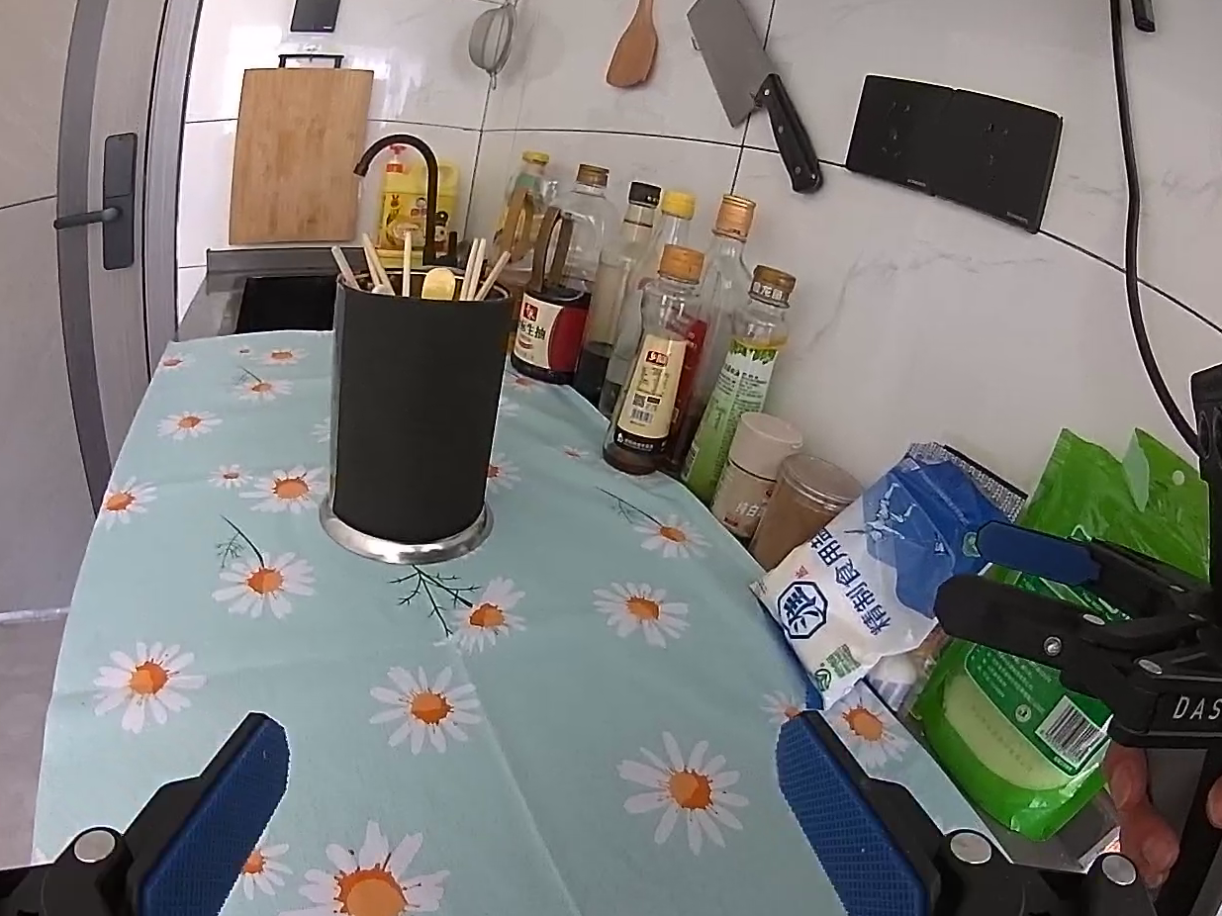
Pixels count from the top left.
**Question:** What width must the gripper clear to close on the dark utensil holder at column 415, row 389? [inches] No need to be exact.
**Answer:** Approximately 4 inches

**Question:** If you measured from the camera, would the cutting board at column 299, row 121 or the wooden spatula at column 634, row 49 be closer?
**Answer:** The wooden spatula

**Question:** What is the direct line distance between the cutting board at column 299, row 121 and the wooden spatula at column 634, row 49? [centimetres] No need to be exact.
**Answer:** Approximately 68 centimetres

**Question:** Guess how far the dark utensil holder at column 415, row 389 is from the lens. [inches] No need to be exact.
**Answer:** Approximately 13 inches

